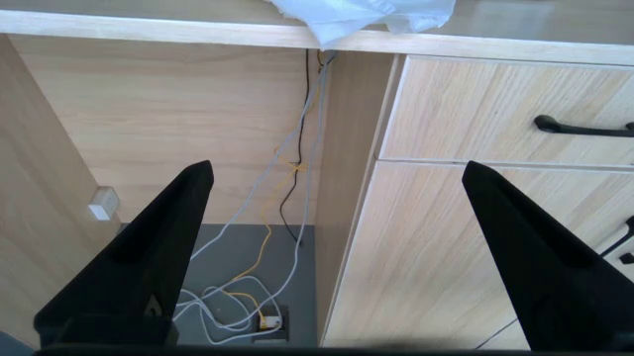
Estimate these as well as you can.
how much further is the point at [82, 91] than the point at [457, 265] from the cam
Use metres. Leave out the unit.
0.281
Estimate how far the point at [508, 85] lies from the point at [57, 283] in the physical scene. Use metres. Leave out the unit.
1.146
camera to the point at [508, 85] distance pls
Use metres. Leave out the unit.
0.309
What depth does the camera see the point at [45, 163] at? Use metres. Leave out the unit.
0.856
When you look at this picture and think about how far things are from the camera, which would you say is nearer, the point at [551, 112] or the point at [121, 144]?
point at [551, 112]
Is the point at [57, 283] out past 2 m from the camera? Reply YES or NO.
NO
